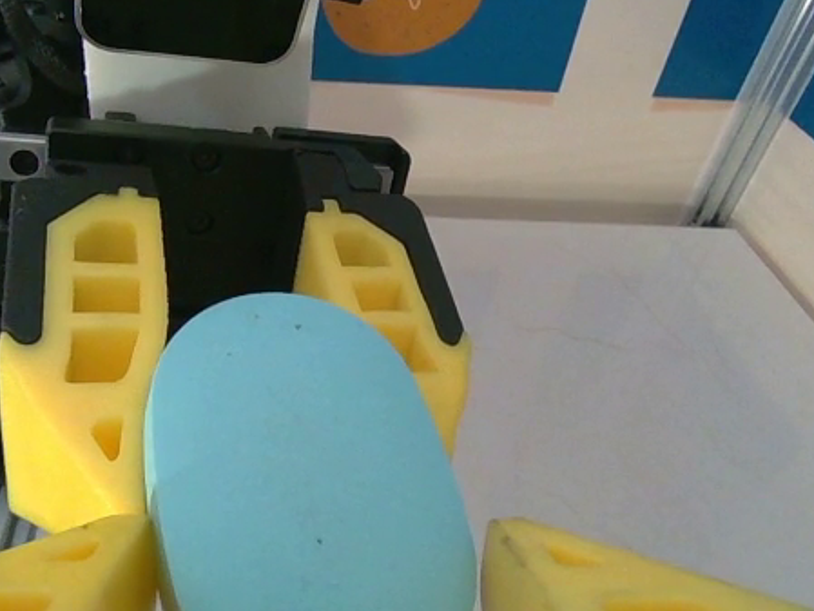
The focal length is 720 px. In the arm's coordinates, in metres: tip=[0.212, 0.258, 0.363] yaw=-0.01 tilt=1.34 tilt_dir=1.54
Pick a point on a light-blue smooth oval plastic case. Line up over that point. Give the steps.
Light-blue smooth oval plastic case: pixel (309, 514)
Where the gripper would land: (325, 550)
Offset right in the image ≈ -0.003 m
Offset up in the image ≈ -0.001 m
Image right, in the arm's axes = (cos(yaw), sin(yaw)) = (cos(-0.01), sin(-0.01)) = (1.000, -0.010)
Image up, in the arm's axes = (-sin(yaw), cos(yaw)) = (0.010, 1.000)
Move = offset right × image right + offset up × image up = -0.003 × (1.000, -0.010) + (-0.001) × (0.010, 1.000) = (-0.003, -0.001) m
New position = tip + move = (0.212, 0.258) + (-0.003, -0.001) = (0.209, 0.257) m
Length of the move = √((-0.003)² + (-0.001)²) = 0.003 m
Lined up already (within 0.02 m)? 0.003 < 0.02, so yes
